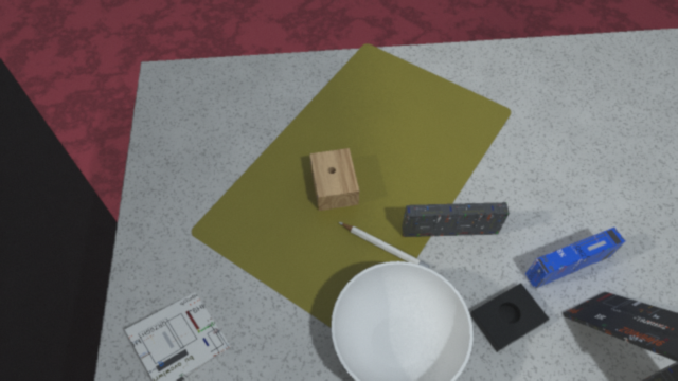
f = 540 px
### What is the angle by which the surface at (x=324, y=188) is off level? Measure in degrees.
0

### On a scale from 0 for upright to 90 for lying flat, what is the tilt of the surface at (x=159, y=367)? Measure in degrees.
78

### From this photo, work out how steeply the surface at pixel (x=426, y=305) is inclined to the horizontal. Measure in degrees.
46

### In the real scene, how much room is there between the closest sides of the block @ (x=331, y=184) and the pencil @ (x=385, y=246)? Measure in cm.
2.5

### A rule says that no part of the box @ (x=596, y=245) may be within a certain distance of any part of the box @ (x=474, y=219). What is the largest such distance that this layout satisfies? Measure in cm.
6.1

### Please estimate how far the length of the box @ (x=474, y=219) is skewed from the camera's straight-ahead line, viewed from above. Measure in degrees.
88

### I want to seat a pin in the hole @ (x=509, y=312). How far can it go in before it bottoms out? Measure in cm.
1.1

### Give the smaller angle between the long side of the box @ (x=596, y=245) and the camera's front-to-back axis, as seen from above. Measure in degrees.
67

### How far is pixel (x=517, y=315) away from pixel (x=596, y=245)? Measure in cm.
12.9

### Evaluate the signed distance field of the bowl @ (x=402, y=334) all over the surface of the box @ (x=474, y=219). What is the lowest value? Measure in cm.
6.4

